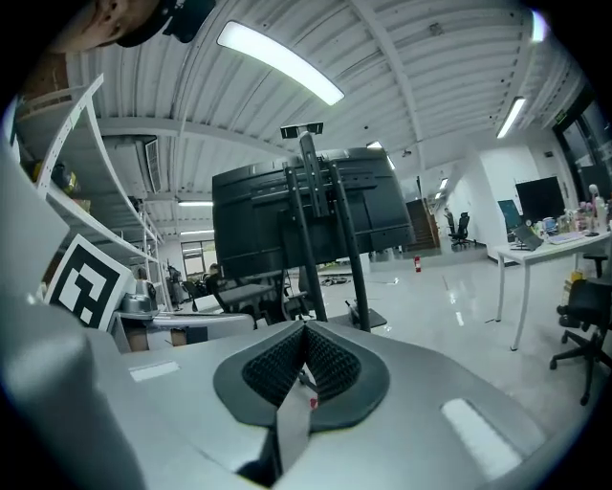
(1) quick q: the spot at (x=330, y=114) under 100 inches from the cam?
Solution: yep
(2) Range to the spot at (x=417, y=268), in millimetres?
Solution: 3058 millimetres
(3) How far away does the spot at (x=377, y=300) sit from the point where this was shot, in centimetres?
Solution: 223.6 centimetres
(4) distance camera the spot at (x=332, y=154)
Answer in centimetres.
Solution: 80.1 centimetres
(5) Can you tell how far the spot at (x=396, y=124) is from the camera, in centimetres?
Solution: 170.1 centimetres
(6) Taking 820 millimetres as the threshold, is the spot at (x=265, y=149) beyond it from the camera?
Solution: yep
